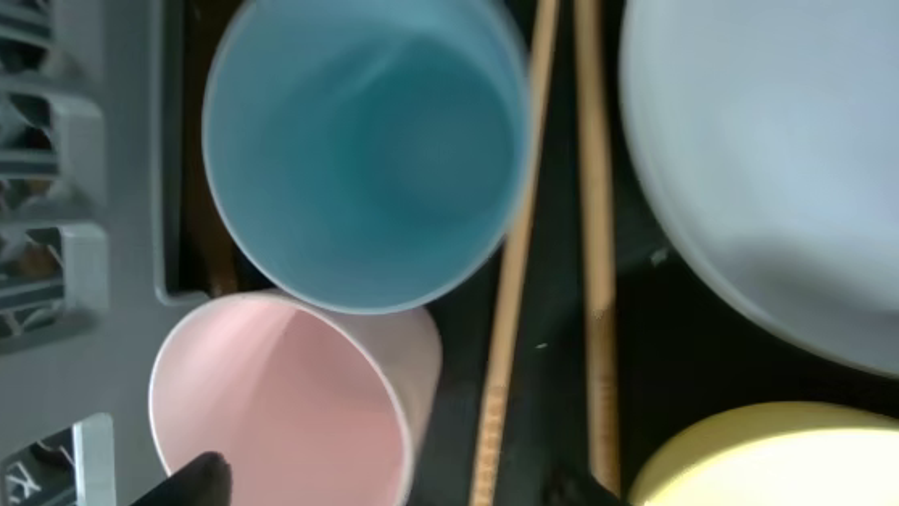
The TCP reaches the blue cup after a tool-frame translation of 0.6 centimeters left, 5.3 centimeters up and 10.7 centimeters forward.
